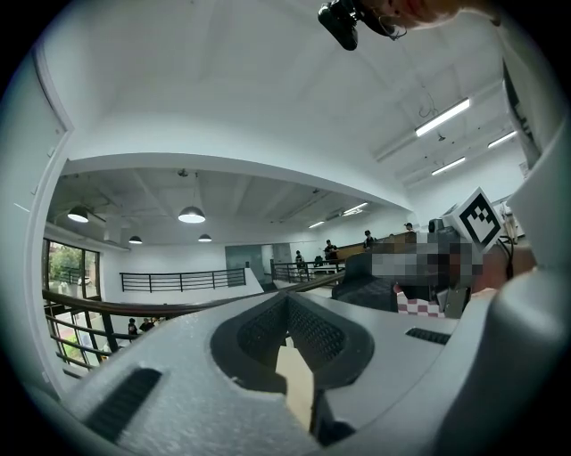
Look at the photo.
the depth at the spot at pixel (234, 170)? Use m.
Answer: 1.26 metres
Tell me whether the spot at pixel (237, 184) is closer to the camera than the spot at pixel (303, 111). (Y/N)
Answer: N
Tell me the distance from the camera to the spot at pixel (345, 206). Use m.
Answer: 6.74 metres
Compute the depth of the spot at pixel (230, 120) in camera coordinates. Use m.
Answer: 1.24 metres
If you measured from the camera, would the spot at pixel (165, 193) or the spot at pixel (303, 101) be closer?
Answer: The spot at pixel (303, 101)
